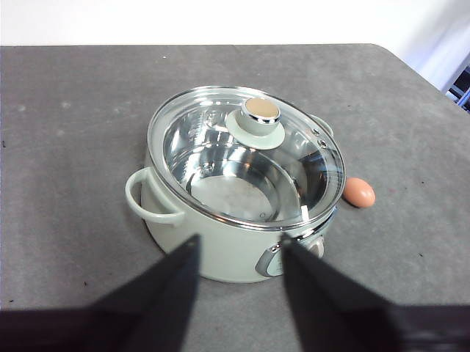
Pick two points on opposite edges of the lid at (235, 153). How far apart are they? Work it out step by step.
Actual span ≈ 23.3 cm
Edges: (152, 119), (339, 197)
Apparent span = √((339 - 152)² + (197 - 119)²) = 203 px
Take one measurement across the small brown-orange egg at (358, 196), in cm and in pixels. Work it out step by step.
Actual span ≈ 4.4 cm
Edges: (356, 206), (363, 181)
Apparent span = √((363 - 356)² + (206 - 181)²) = 26 px
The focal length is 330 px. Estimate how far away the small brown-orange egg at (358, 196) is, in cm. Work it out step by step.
Depth = focal length × actual span / apparent span = 330 × 4.4 / 26 = 55.8 cm
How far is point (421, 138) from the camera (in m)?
0.756
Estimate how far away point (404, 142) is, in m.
0.731
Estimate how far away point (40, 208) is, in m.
0.431
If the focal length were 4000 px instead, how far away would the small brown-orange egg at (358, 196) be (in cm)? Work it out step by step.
Depth = focal length × actual span / apparent span = 4000 × 4.4 / 26 = 676.9 cm
